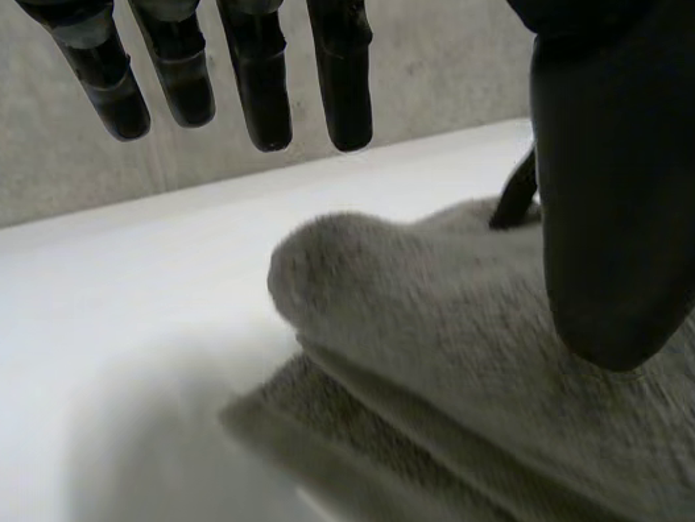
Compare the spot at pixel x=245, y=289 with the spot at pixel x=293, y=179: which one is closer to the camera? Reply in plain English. Measured from the camera, the closer of the spot at pixel x=245, y=289 and the spot at pixel x=293, y=179 is the spot at pixel x=245, y=289.
